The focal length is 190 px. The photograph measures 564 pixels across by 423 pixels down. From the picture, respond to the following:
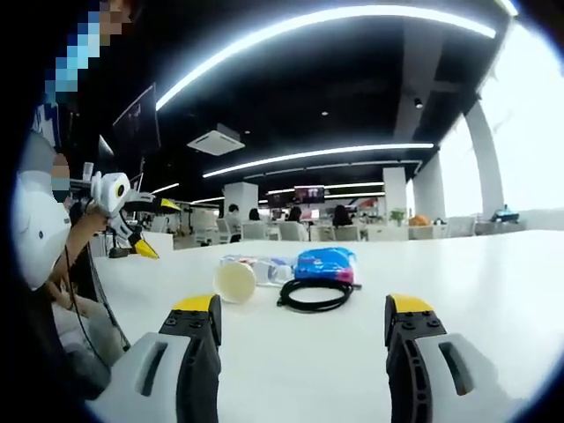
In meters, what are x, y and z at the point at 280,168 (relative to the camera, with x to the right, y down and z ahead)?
(-0.536, -1.335, 5.384)

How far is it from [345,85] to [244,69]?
5.067 feet

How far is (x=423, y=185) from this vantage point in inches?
179.08

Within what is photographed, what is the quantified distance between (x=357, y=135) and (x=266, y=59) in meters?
2.68

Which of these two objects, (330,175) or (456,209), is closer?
(456,209)

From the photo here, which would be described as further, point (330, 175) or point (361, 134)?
point (330, 175)

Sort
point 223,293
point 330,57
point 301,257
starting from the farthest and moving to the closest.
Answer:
point 330,57, point 301,257, point 223,293

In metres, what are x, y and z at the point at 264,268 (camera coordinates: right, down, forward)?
(-0.074, 0.118, 0.392)

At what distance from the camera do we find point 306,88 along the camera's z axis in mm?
2459

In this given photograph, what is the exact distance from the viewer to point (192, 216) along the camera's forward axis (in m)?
4.88

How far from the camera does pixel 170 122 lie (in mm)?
2711

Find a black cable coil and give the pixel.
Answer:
(315,295)

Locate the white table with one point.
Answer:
(493, 291)

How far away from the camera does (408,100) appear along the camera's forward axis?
239.7 cm

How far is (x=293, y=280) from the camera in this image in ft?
1.21

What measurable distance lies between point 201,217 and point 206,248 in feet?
15.12

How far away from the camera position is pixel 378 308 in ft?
0.82

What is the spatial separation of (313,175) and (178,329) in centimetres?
564.7

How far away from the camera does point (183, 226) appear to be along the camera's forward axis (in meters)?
4.74
